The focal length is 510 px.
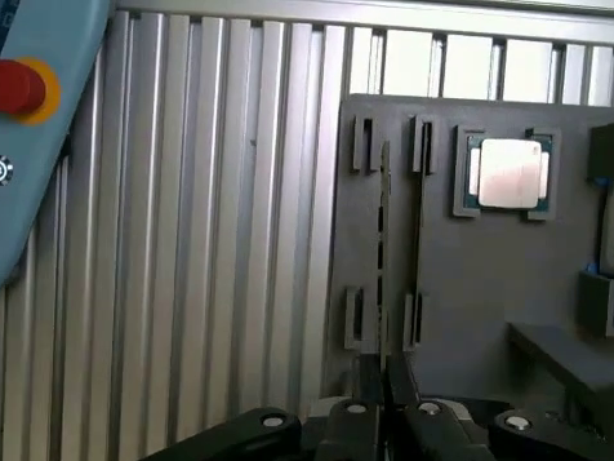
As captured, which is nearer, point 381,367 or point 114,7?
point 381,367

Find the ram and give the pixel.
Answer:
(381, 238)

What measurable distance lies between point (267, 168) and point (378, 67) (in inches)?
3.89

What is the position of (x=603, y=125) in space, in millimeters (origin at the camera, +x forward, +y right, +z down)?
(298, 182, -64)

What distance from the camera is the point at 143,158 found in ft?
1.119

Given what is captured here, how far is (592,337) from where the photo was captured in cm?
32.2

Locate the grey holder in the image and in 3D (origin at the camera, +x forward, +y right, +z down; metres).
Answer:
[494, 295], at (0.325, 0.123, 0.042)

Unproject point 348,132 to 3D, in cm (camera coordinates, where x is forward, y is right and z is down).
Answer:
(32.8, 2.8, -6.4)

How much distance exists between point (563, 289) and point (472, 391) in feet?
0.293

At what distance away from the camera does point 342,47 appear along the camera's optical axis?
0.330 meters

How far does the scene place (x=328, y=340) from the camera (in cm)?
34.0

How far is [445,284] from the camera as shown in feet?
1.070

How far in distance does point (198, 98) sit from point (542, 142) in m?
0.225

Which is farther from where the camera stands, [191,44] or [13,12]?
[191,44]

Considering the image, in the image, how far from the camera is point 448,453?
0.086 meters

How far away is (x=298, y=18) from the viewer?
1.082 feet

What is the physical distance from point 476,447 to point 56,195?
329 mm

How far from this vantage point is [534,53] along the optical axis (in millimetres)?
321
